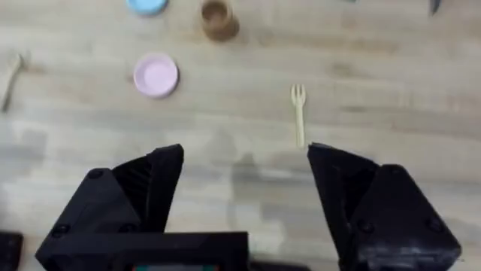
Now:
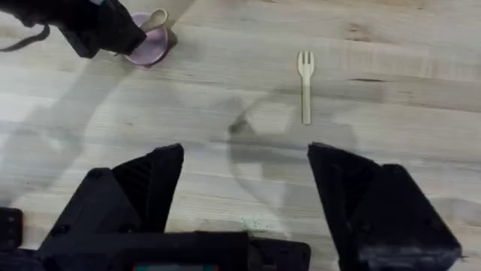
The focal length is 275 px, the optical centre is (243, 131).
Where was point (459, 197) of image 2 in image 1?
[451, 219]
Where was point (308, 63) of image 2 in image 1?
[300, 94]
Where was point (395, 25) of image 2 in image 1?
[372, 64]
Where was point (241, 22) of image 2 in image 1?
[241, 61]
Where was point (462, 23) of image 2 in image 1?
[429, 62]
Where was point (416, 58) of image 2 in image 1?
[394, 90]
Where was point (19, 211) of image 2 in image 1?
[20, 234]
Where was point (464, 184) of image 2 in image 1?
[454, 205]
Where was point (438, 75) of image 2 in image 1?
[415, 105]
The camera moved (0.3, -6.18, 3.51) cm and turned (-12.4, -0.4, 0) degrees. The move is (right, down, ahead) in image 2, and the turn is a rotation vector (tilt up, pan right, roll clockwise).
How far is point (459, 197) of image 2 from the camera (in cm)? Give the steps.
In image 1: (451, 219)
Lens distortion: small
Corrected for the turn = (451, 219) rotated by (12.4, 0.4, 0) degrees = (445, 157)
Disparity in y = 157 - 197 = -40 px
Pixels from centre = 157 - 131 = 26 px
Depth = (focal length × move down - pixels from centre × move ahead) / disparity = (275 × (-6.18) - 26 × 3.51) / (-40) = (-1699.5 - 91.26) / (-40) = -1790.76 / (-40) = 44.8 cm
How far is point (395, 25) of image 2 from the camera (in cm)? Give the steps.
In image 1: (372, 64)
Lens distortion: small
Corrected for the turn = (372, 64) rotated by (12.4, 0.4, 0) degrees = (385, -4)
Disparity in y = -4 - 25 = -29 px
Pixels from centre = -4 - 131 = -135 px
Depth = (focal length × move down - pixels from centre × move ahead) / disparity = (275 × (-6.18) - (-135) × 3.51) / (-29) = (-1699.5 - (-473.85)) / (-29) = -1225.65 / (-29) = 42.3 cm
